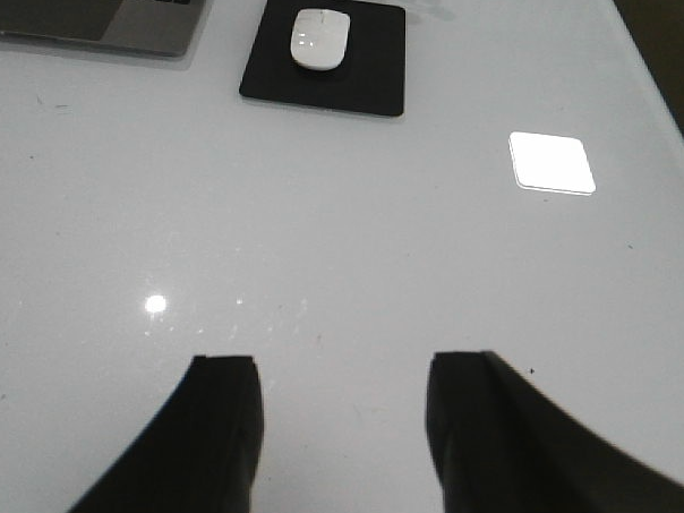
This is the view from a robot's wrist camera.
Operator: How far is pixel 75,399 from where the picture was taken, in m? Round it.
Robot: Roughly 0.35 m.
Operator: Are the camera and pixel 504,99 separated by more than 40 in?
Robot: No.
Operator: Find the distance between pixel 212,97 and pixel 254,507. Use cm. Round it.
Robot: Roughly 37 cm.
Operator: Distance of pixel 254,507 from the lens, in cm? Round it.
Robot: Roughly 32 cm.
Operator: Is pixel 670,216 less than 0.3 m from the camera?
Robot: No.
